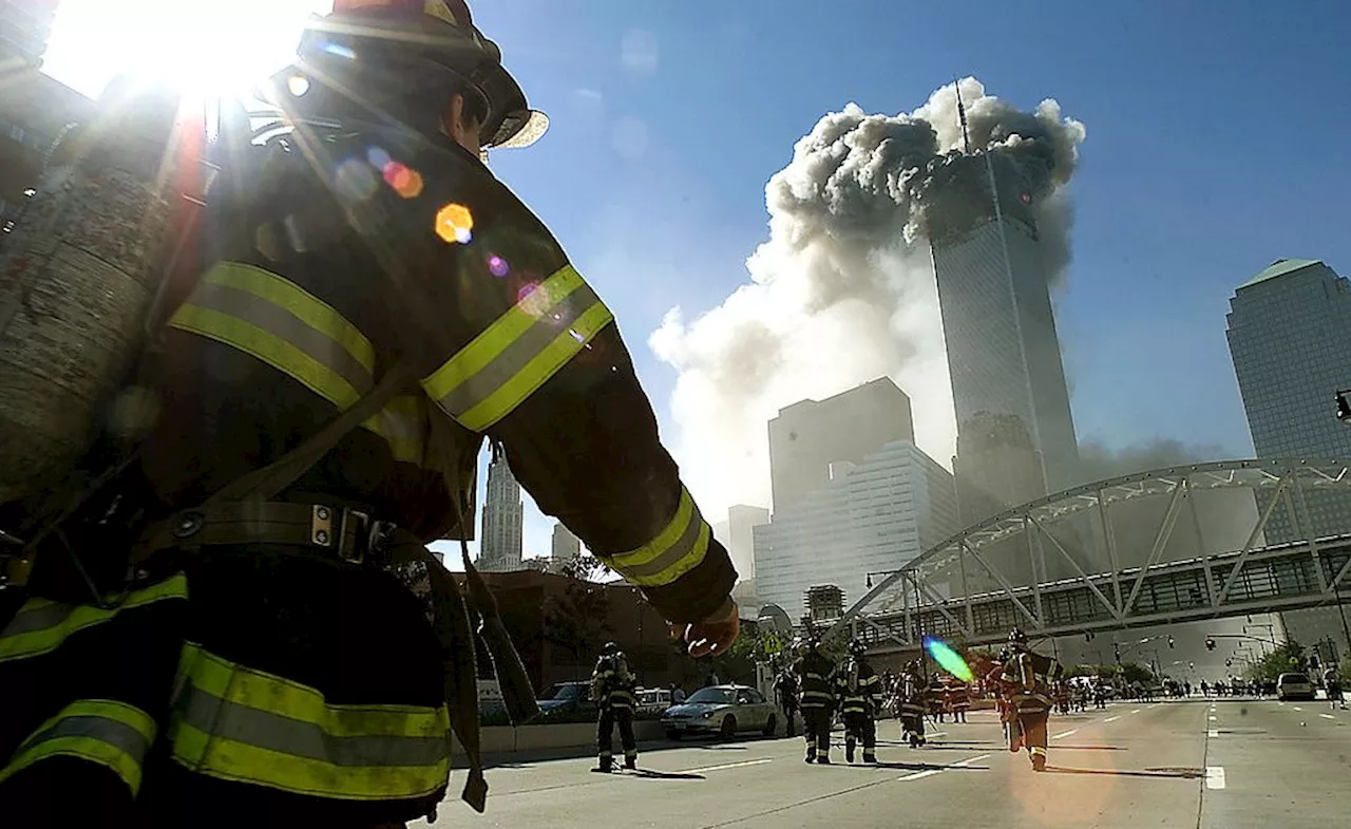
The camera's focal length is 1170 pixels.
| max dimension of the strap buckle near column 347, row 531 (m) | 0.1 |
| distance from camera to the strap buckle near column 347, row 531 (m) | 1.5 |
